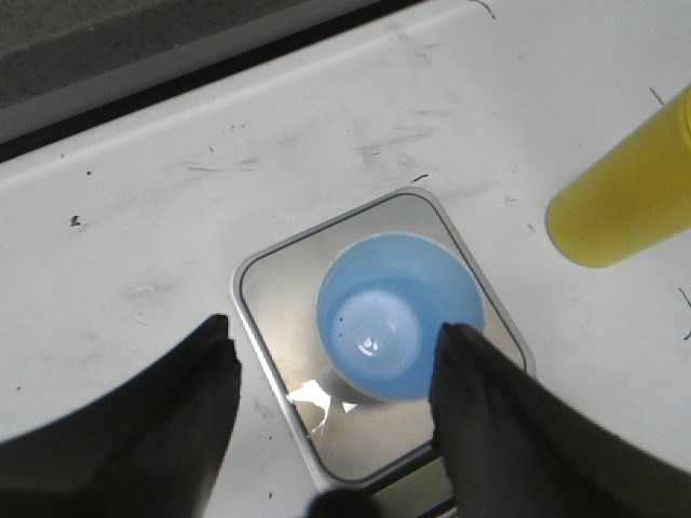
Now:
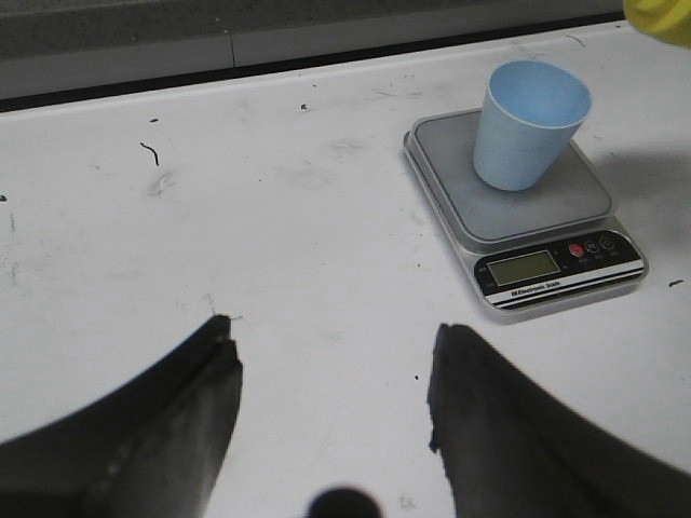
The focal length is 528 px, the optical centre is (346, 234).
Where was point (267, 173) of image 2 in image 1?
[27, 370]
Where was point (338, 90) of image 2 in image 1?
[129, 174]
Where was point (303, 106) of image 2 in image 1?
[75, 219]
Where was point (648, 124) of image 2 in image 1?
[579, 160]
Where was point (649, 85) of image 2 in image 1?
[582, 83]
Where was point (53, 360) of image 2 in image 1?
out of view
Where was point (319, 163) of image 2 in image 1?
[108, 333]
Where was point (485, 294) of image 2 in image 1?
out of view
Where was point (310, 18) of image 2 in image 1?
[41, 87]
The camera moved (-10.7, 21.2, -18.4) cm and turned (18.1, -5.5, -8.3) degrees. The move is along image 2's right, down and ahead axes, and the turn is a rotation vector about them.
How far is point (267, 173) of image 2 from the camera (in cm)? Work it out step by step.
Match in image 1: (27, 370)
Lens distortion: small
With the camera's turn undone = (27, 370) rotated by (-18.1, 5.5, 8.3) degrees = (29, 505)
Shift in y = 505 − 173 = 332 px
Pixels from centre = 505 − 234 = 271 px
Depth = (focal length × move down − pixels from centre × move ahead) ÷ shift = (528 × 21.2 − 271 × (-18.4)) ÷ 332 = (11193.6 − (-4986.4)) ÷ 332 = 16180 ÷ 332 = 48.7 cm
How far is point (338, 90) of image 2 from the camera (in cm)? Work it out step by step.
Match in image 1: (129, 174)
Lens distortion: small
With the camera's turn undone = (129, 174) rotated by (-18.1, 5.5, 8.3) degrees = (184, 315)
Shift in y = 315 − 90 = 225 px
Pixels from centre = 315 − 234 = 81 px
Depth = (focal length × move down − pixels from centre × move ahead) ÷ shift = (528 × 21.2 − 81 × (-18.4)) ÷ 225 = (11193.6 − (-1490.4)) ÷ 225 = 12684 ÷ 225 = 56.4 cm
